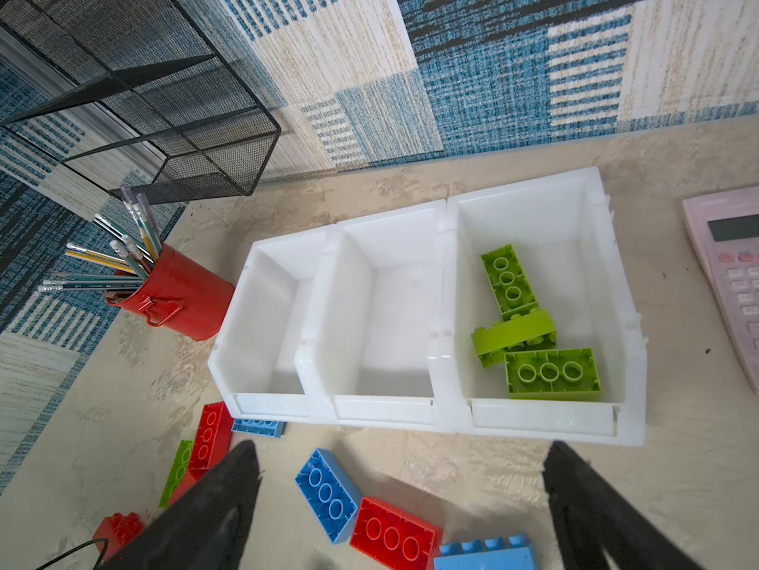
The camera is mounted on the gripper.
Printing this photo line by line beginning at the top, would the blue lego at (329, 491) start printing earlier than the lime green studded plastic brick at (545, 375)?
No.

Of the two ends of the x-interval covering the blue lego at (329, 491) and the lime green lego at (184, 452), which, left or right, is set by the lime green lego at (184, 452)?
Left.

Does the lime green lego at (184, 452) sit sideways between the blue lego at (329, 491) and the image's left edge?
Yes.

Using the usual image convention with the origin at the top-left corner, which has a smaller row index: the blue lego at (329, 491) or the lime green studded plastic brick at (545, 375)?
The lime green studded plastic brick.

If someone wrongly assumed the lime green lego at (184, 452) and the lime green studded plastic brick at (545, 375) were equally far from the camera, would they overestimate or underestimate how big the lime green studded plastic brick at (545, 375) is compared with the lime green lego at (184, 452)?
Overestimate.

